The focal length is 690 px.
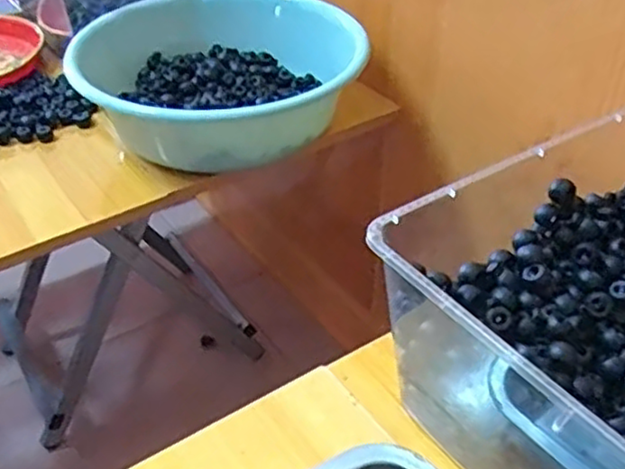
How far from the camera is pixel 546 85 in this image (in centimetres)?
63.5

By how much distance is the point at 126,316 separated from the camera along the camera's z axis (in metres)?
1.221

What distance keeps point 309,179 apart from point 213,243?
0.857ft

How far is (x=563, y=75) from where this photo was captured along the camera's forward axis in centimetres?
61.6

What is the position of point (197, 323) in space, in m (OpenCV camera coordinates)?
(-0.217, 0.168, 1.300)

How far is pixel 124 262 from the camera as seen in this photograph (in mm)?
905

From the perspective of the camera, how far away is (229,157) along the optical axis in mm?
659

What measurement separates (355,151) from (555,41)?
79.8cm

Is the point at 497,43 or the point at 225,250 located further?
the point at 225,250

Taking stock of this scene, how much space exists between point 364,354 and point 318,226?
0.987 metres

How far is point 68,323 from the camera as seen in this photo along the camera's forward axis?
1.210 meters

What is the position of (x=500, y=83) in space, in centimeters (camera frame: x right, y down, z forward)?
(18.1, -14.6, 67.7)

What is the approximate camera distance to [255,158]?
671mm

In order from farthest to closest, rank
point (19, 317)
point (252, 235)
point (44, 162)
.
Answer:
point (252, 235) > point (19, 317) > point (44, 162)

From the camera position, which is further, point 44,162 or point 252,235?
point 252,235

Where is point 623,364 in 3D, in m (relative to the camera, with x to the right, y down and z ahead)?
(0.195, 0.082, 0.442)

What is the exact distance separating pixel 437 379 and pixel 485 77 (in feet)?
1.238

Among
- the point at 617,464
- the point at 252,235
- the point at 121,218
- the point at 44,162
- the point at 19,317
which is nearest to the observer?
the point at 617,464

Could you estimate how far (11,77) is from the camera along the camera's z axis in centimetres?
82.4

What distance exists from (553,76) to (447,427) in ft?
1.163

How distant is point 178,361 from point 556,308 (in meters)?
1.071

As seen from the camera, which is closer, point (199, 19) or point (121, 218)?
point (121, 218)

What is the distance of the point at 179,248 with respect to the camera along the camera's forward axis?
1.286 meters
